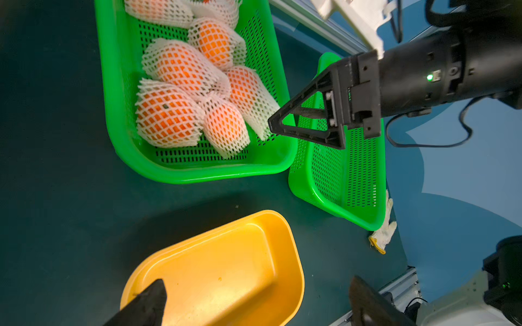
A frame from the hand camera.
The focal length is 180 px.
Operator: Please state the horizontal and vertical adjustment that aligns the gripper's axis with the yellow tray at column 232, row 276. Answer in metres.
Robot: 0.04 metres left / 0.20 metres down.
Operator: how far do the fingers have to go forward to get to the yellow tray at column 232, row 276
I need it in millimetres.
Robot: 140 millimetres.
